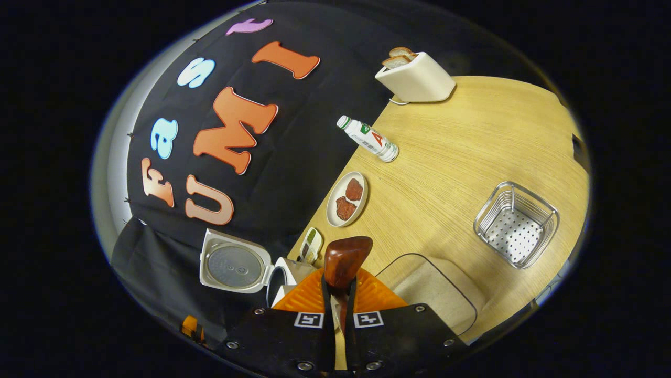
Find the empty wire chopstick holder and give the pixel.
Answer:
[516,223]

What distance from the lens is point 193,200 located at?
25.76 inches

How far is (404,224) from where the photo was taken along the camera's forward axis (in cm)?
32.8

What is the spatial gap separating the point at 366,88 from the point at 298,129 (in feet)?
1.203

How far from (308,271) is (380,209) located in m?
0.263

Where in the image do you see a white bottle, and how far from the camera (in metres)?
(369,139), 0.392 metres

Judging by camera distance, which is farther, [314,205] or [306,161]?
[314,205]

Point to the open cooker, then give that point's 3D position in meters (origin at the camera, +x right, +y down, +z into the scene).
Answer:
[236,265], at (-0.309, 0.254, 0.401)

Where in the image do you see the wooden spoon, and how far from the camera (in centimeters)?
(343, 260), 9.0 centimeters

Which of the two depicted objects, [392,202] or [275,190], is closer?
[392,202]

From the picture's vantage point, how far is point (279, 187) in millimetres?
757

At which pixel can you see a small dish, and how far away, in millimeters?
(310, 244), 650 millimeters

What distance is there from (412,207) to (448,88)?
1.206ft

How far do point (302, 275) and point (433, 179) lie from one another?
384 mm

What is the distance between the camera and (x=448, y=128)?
0.981 ft

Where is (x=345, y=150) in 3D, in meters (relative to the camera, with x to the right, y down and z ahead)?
(0.039, -0.218, 0.738)

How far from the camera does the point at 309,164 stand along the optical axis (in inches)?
28.89

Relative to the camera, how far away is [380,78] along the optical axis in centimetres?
37.6

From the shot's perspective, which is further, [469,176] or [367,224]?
[367,224]

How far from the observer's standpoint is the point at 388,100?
0.645 m

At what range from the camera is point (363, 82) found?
1.903ft

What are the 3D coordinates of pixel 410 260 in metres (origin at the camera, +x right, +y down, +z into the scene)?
(0.133, 0.139, 0.261)
